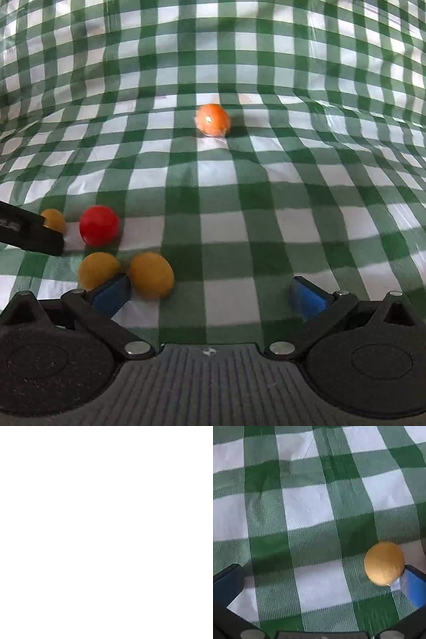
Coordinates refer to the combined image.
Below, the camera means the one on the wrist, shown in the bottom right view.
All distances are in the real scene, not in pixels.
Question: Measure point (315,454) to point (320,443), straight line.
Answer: approx. 13 mm

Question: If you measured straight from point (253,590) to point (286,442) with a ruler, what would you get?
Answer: approx. 120 mm

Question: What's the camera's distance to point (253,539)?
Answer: approx. 156 mm

